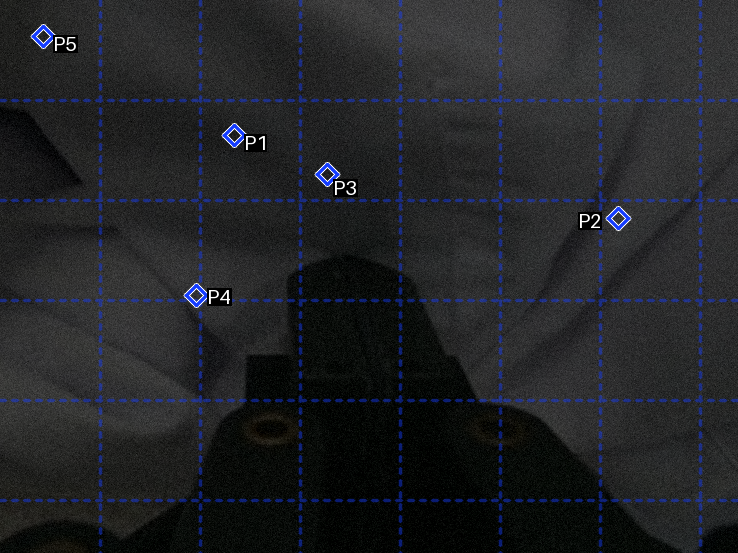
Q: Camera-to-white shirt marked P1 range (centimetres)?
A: About 9.3 cm.
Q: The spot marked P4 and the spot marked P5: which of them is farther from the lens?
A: The spot marked P4 is farther.
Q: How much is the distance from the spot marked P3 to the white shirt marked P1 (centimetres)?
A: Just about 1.4 cm.
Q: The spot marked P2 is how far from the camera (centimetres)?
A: About 11.2 cm.
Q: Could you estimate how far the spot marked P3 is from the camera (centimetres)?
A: 9.7 cm or so.
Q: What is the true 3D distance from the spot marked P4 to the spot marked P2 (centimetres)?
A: Just about 6.6 cm.
